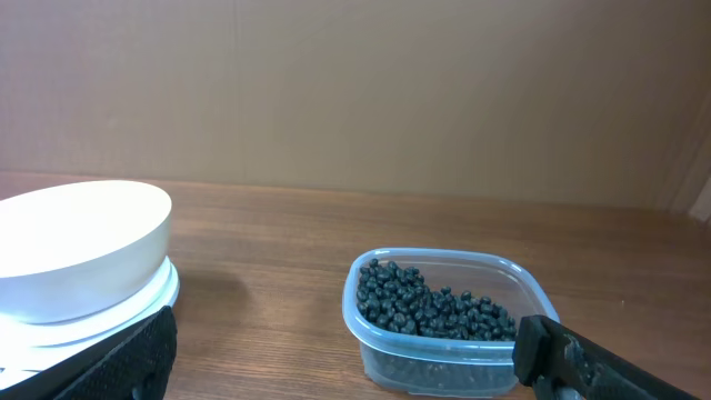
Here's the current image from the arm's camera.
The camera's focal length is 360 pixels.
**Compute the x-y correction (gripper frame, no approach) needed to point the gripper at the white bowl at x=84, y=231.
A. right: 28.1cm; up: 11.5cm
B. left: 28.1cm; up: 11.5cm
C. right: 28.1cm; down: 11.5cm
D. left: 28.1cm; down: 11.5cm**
D

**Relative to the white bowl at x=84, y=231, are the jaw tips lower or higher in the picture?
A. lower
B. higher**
A

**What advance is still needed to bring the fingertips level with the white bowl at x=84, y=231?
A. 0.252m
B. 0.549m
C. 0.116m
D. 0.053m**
A

